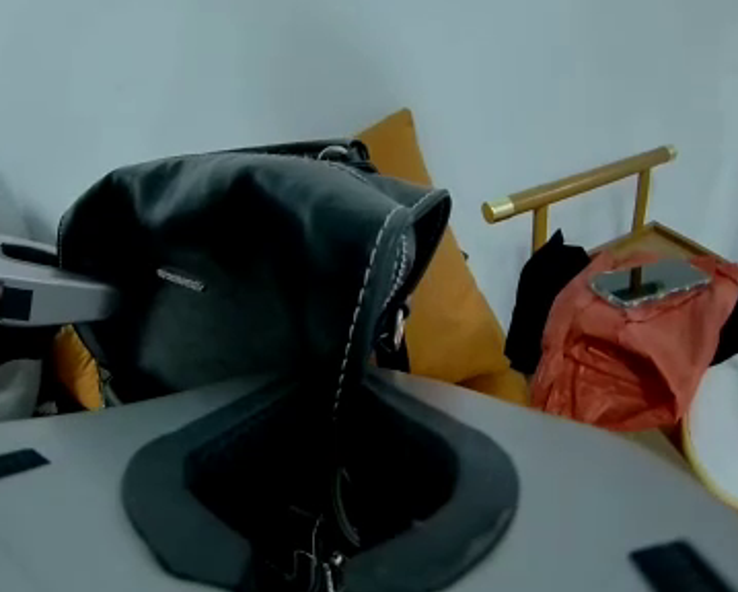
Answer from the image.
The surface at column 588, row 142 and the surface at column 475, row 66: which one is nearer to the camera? surface at column 475, row 66
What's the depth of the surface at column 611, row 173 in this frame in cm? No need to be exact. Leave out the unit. 37
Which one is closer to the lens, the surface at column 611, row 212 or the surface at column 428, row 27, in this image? surface at column 428, row 27
